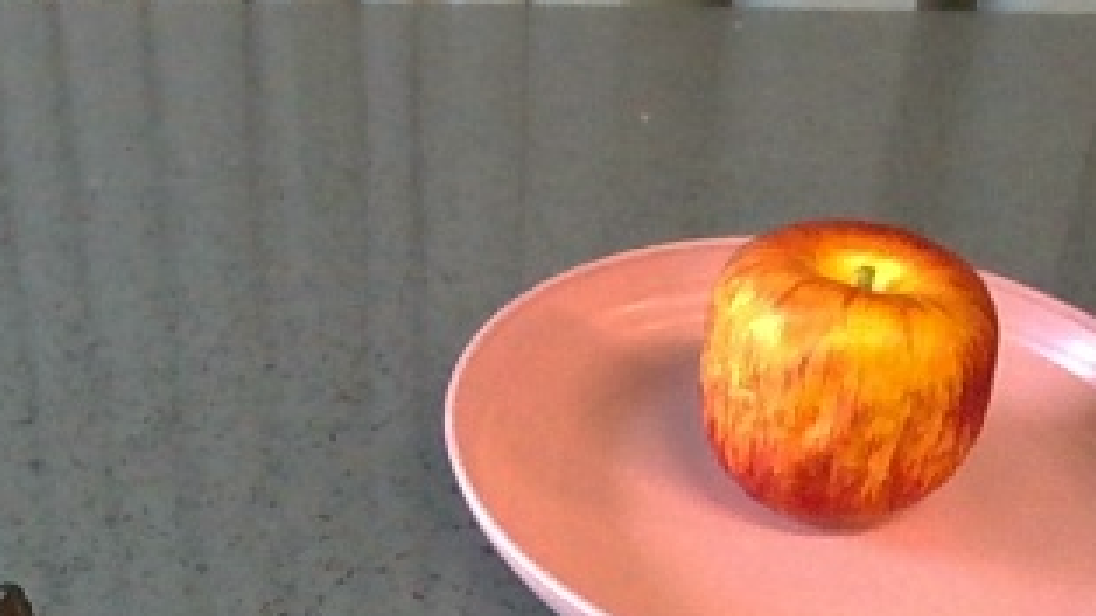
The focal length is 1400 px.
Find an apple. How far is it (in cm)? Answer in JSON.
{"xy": [849, 358], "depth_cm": 30.7}
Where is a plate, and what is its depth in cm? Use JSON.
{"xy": [1076, 561], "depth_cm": 33.2}
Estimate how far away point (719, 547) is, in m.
0.336
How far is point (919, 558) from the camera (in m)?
0.333
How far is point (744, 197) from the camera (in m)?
0.522
